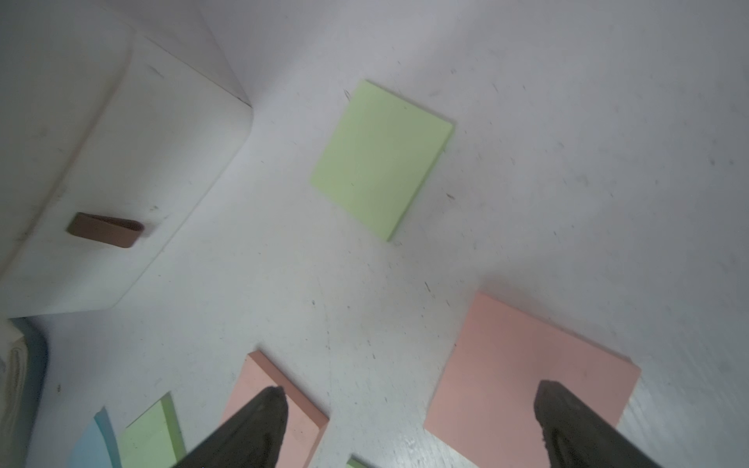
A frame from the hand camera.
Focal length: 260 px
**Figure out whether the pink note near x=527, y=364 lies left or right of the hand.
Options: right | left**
right

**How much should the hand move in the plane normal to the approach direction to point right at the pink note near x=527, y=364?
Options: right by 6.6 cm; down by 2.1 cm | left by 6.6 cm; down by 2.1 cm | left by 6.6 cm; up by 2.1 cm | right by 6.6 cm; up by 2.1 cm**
right by 6.6 cm; down by 2.1 cm

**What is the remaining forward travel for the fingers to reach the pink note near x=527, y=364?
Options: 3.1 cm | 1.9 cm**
3.1 cm

